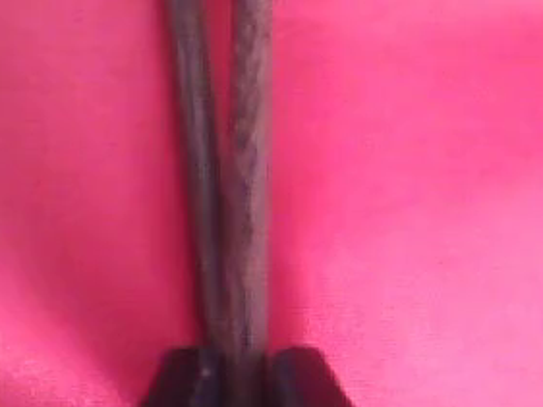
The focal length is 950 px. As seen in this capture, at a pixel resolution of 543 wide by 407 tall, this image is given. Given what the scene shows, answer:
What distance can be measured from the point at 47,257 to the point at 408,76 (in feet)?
0.181

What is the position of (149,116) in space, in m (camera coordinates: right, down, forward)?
(-0.016, -0.012, 0.127)

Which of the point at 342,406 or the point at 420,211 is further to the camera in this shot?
the point at 420,211

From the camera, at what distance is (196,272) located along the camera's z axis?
0.127m

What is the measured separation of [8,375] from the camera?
0.414 feet

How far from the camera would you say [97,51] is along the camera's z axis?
0.413 feet

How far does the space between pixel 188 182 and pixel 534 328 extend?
5.3 cm

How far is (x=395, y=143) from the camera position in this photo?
0.430 feet

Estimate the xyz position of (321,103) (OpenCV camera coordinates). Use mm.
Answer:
(7, -14, 129)

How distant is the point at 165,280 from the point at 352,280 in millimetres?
25

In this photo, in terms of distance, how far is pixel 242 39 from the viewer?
0.125 metres

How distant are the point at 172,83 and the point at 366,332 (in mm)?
43

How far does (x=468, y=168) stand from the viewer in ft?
0.434

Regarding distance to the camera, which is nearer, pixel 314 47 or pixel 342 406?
pixel 342 406

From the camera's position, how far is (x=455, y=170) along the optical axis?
0.433 ft

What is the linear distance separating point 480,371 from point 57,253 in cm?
6.0

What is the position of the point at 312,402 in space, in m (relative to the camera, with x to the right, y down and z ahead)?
(0.004, 0.021, 0.102)

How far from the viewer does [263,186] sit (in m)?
0.126

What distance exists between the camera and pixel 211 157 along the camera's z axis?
0.126m

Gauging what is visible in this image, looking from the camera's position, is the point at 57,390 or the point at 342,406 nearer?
the point at 342,406

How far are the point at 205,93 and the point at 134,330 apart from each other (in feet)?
0.109
